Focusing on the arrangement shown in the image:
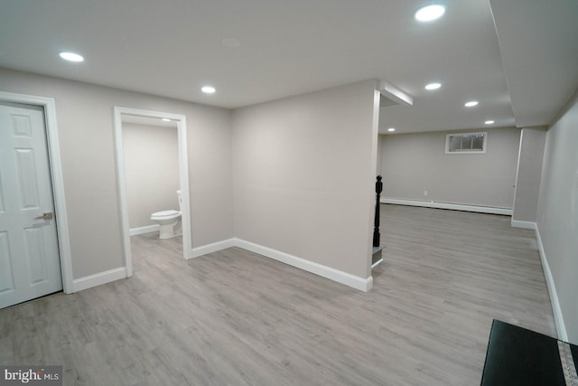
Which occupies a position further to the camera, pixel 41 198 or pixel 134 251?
pixel 134 251

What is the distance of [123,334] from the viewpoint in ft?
7.38

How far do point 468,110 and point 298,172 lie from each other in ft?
11.4

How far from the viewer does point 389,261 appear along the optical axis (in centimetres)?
392

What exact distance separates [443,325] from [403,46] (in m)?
2.45

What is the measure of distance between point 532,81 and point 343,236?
2.30 m

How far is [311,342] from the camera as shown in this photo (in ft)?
7.08

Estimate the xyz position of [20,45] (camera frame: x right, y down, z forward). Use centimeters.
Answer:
(-208, -114, 199)

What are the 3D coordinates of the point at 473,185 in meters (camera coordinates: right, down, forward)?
(5.39, -0.21, 7.52)

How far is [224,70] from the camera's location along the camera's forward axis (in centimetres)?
254

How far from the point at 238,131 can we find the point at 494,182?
7244 mm

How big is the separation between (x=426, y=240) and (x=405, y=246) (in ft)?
2.18

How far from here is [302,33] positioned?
181cm

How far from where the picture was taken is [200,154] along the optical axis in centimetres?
407

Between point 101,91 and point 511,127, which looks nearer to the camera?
point 101,91

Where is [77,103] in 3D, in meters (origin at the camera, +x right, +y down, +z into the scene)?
(-2.37, -1.00, 2.89)

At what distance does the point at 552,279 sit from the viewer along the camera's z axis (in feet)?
9.56

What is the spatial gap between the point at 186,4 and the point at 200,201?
3018 mm

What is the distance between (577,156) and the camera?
2.32 m

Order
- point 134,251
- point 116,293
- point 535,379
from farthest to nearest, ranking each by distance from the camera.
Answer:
point 134,251, point 116,293, point 535,379

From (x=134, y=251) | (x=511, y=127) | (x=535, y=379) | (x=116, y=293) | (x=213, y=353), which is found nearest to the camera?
(x=535, y=379)

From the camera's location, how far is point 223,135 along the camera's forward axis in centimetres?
437

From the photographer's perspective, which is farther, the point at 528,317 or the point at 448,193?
the point at 448,193
